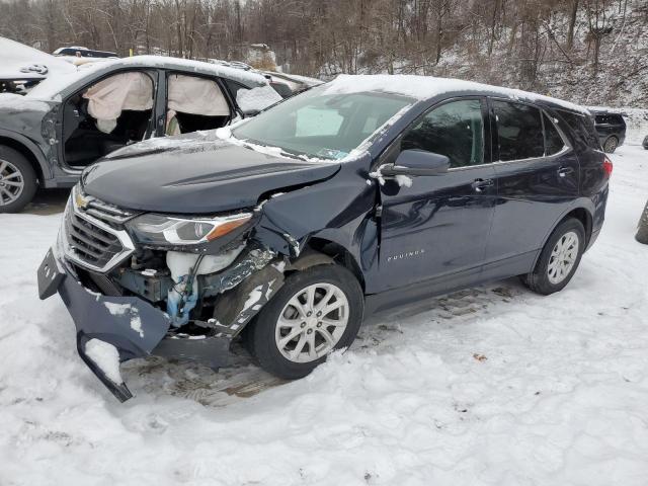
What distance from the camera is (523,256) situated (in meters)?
4.38

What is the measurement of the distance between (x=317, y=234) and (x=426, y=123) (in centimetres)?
118

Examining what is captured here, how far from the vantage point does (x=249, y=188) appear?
279 centimetres

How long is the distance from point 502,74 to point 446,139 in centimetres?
2952

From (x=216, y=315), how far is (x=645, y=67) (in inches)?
1225

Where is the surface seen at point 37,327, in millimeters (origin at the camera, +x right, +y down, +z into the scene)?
(-1658, 490, 3131)

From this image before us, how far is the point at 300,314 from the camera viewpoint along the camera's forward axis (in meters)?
3.03

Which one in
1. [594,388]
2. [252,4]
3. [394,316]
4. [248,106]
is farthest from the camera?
[252,4]

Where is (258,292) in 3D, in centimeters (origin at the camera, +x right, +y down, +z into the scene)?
(-34, 25, 278)

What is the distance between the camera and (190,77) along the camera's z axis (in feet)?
20.5

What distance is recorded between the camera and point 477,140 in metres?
3.84

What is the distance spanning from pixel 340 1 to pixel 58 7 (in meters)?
22.3

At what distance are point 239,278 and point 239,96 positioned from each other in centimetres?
423

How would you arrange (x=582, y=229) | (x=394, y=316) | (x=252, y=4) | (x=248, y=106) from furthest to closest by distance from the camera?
1. (x=252, y=4)
2. (x=248, y=106)
3. (x=582, y=229)
4. (x=394, y=316)

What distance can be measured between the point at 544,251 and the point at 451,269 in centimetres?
126

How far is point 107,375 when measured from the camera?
102 inches

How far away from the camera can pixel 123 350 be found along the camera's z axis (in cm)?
263

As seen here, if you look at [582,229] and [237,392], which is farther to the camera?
[582,229]

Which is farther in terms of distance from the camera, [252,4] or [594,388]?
[252,4]

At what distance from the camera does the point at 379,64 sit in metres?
39.6

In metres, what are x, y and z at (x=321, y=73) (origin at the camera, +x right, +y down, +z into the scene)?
(-0.20, -13.32, 42.41)

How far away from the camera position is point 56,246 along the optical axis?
312 centimetres
